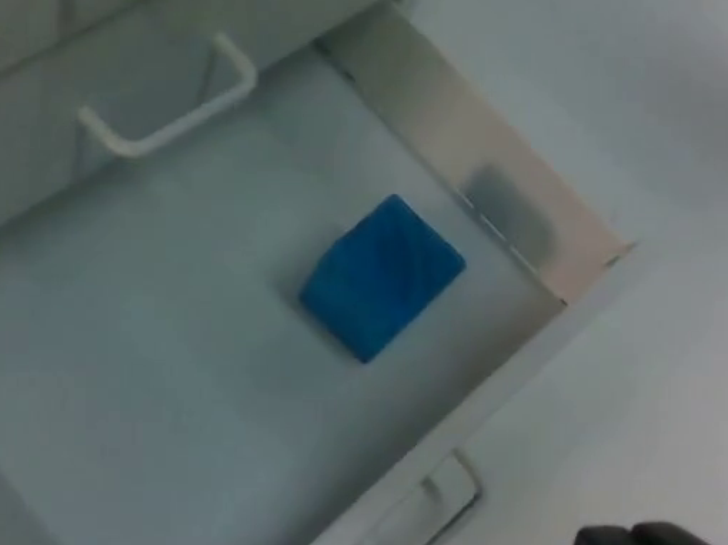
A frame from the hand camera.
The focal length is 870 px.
1. Does moving the drawer handle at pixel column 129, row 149 a short way to the left in the image take it farther from the blue block at pixel column 391, row 266?
yes
2. If an outpainting tool extended the scene outward past the drawer handle, away from the blue block at pixel column 391, row 266, which border would grow, right or left?
left
